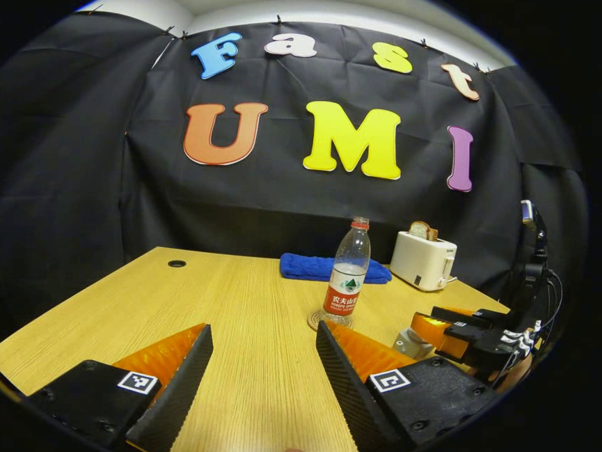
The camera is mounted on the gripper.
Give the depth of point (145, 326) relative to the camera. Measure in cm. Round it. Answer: approx. 25cm
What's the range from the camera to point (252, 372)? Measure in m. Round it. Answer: approx. 0.21m
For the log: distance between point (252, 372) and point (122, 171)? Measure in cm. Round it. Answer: approx. 81cm
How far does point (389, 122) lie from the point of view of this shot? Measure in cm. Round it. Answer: approx. 68cm
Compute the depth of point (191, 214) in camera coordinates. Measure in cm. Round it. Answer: approx. 68cm
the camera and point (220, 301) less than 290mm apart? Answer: nope
